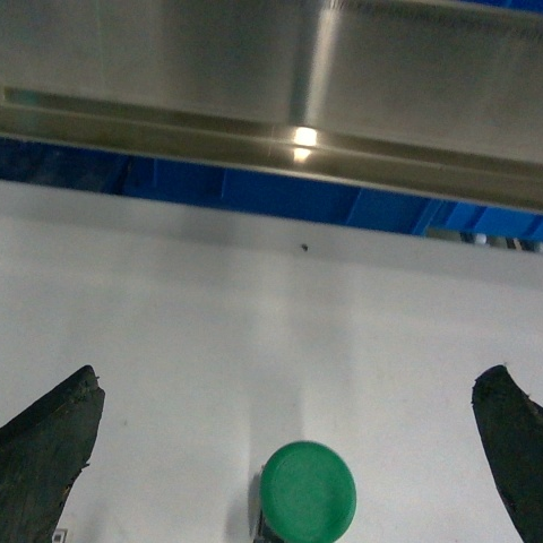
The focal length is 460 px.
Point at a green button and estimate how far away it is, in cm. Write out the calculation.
Position in the image: (306, 481)
Edge pixels: (260, 492), (354, 492)
Size in the image = 354 - 260 = 94 px
Actual size ~ 3.5 cm
Distance = focal length * actual size / size in the image = 460 * 3.5 / 94 = 17.1 cm
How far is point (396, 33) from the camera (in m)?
0.195
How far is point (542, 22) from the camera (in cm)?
18.6
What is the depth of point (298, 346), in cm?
28.6
